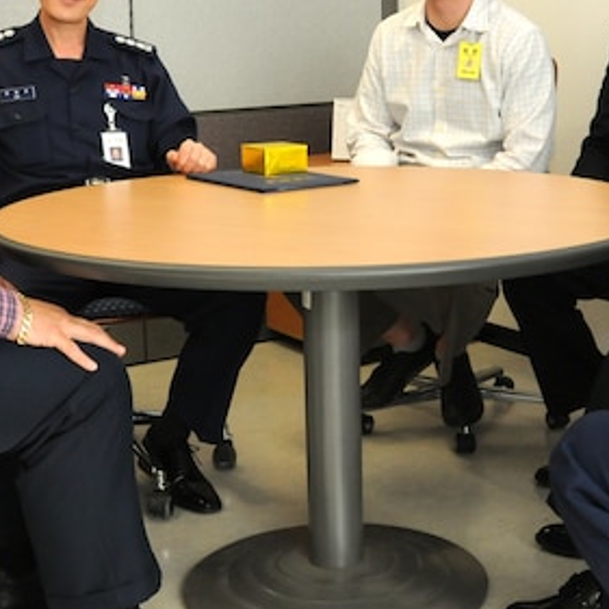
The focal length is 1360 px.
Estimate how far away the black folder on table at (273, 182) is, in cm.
284.6
